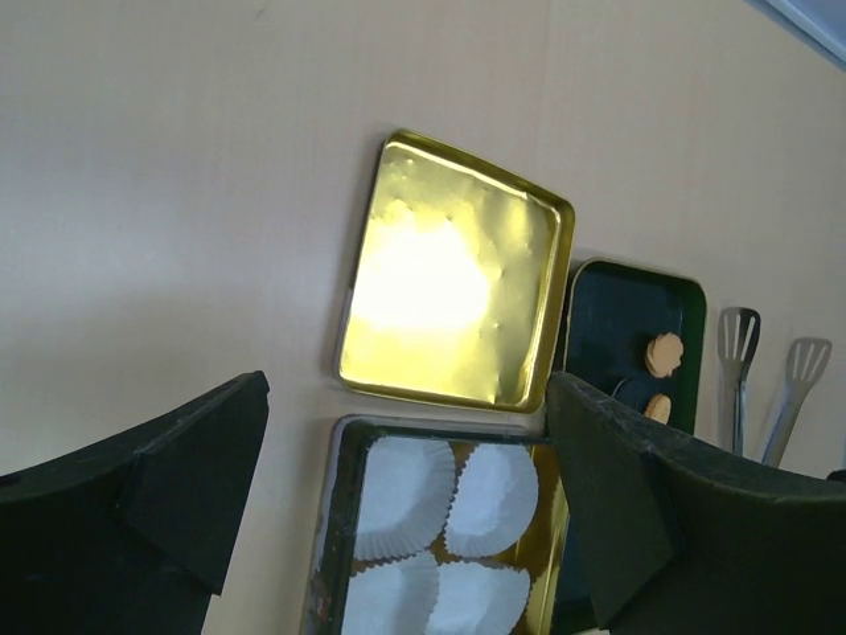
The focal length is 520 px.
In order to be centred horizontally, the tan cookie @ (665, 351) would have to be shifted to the left.
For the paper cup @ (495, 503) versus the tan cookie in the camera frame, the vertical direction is down.
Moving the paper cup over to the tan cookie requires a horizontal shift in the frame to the right.
